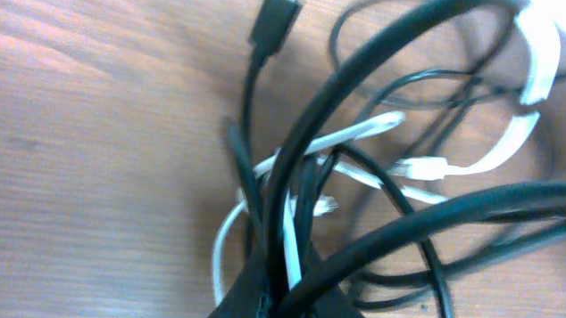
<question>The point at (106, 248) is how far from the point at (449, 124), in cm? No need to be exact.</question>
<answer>About 24 centimeters</answer>
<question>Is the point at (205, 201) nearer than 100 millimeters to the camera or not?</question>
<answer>No</answer>
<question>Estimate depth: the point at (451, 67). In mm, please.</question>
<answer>About 235 millimeters</answer>
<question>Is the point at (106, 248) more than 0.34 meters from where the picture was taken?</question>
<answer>No</answer>
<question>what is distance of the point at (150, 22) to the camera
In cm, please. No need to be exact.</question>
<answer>About 19 centimeters</answer>
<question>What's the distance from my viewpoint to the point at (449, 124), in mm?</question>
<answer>About 217 millimeters</answer>
